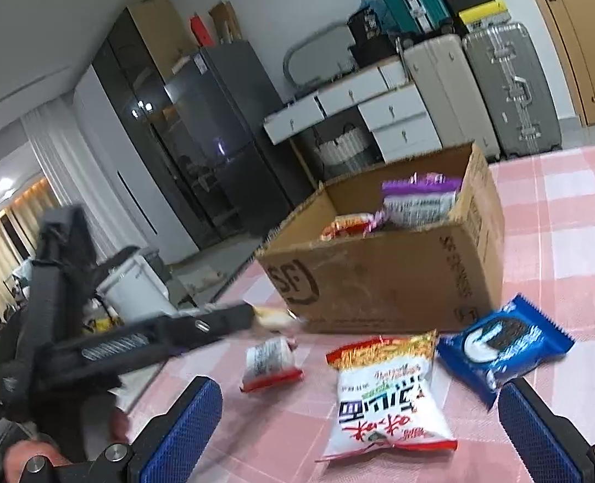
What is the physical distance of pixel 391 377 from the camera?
212mm

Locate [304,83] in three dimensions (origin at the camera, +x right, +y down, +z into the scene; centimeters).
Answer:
(0.6, -129.1, 255.4)

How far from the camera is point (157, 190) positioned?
343.6 centimetres

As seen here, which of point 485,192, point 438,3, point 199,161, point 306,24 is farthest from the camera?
point 199,161

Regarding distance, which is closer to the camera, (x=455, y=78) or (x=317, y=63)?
(x=455, y=78)

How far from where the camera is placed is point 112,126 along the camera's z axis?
322.6 cm

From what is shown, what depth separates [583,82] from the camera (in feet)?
5.050

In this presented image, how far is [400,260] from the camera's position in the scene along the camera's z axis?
24.9 centimetres

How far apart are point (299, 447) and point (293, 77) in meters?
2.786

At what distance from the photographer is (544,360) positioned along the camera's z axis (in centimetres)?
18.5

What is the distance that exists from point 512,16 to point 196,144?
2.720 metres

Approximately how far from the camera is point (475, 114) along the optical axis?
5.575 feet

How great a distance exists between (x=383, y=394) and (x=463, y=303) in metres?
0.097

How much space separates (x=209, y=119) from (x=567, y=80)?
2.739m

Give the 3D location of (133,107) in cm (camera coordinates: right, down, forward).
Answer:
(-174.2, -141.7, 301.8)

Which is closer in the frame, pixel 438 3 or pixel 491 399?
pixel 491 399

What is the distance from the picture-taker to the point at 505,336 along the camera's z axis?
0.197 metres

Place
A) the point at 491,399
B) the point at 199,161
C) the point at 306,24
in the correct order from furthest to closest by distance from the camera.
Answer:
the point at 199,161 → the point at 306,24 → the point at 491,399

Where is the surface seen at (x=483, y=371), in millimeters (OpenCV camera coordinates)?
(121, 84, 186)

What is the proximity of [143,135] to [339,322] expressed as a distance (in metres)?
3.491

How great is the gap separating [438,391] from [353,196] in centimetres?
29.0

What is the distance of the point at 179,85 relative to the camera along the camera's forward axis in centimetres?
256.2

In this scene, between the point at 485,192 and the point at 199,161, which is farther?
the point at 199,161
